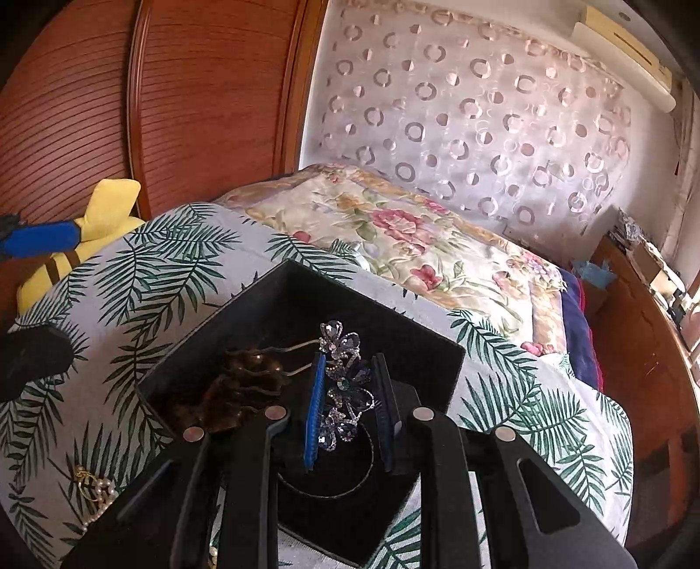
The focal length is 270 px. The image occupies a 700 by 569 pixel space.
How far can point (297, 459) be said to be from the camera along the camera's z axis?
6.6 cm

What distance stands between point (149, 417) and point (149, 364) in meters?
0.044

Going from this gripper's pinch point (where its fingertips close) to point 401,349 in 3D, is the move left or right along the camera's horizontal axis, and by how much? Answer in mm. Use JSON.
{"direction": "right", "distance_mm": 31}

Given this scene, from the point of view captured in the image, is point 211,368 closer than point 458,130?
Yes

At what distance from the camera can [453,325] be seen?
24.0 centimetres

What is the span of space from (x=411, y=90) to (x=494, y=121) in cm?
60.2

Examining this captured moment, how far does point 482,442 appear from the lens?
0.218ft

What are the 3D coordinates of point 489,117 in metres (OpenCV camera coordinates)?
(0.931, -1.174, 1.316)

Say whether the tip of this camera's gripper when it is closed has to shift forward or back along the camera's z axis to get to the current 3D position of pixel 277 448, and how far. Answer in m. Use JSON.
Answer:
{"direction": "back", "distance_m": 0.061}

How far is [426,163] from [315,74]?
1.158 metres

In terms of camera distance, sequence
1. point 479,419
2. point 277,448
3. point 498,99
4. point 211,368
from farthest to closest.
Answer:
point 498,99
point 479,419
point 211,368
point 277,448

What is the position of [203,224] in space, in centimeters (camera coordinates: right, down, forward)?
(-18.3, -9.0, 29.8)

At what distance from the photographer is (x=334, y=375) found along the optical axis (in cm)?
12.3

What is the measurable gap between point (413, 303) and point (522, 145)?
5.974 ft

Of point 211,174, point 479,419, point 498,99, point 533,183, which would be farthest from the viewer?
point 533,183

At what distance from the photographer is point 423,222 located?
42.67 inches

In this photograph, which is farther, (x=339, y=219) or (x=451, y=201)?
(x=451, y=201)

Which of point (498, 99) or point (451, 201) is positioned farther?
point (451, 201)

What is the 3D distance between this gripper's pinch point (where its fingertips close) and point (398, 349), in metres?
0.044

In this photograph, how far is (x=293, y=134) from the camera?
1282mm

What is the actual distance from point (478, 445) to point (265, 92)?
1234mm

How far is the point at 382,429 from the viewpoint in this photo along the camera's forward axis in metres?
0.079

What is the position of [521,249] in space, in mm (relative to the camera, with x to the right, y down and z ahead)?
(830, -221, 1088)

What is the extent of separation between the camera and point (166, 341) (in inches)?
6.89

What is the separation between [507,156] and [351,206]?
4.147ft

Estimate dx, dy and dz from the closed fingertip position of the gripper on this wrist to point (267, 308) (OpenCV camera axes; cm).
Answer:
(-5.5, -2.8, 4.5)

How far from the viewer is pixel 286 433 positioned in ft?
0.240
